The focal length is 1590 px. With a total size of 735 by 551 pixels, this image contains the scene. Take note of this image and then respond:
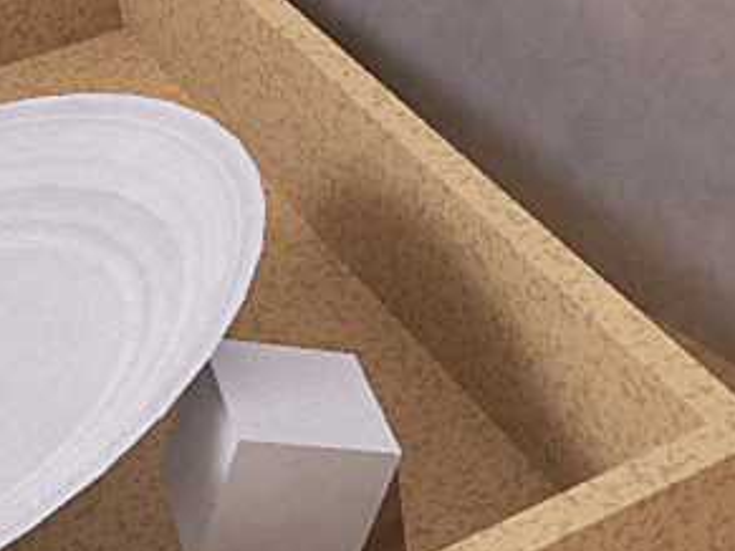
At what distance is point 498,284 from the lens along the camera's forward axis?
0.42 meters

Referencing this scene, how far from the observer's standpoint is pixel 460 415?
46.2 centimetres

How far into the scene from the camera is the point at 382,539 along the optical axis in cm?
40.4

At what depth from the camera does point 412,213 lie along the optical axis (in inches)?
18.01

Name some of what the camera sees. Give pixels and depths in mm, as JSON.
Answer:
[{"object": "block", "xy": [276, 463], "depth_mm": 335}]
